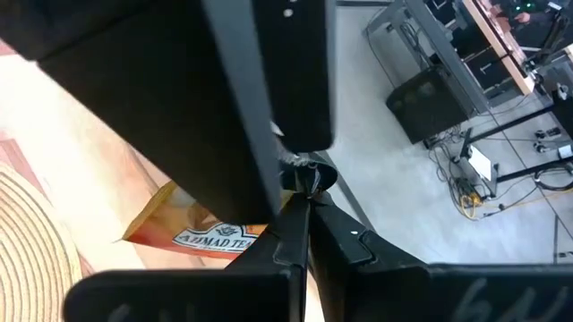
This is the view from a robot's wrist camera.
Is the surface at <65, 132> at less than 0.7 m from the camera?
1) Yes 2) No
1

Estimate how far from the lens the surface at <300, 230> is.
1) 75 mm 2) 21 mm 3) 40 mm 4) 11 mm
1

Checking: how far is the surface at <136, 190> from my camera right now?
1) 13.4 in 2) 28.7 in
1

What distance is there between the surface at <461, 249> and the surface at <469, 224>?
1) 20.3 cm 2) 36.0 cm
2

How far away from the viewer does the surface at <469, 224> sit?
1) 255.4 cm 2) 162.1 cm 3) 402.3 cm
1

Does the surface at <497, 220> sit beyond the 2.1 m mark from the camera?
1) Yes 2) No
1

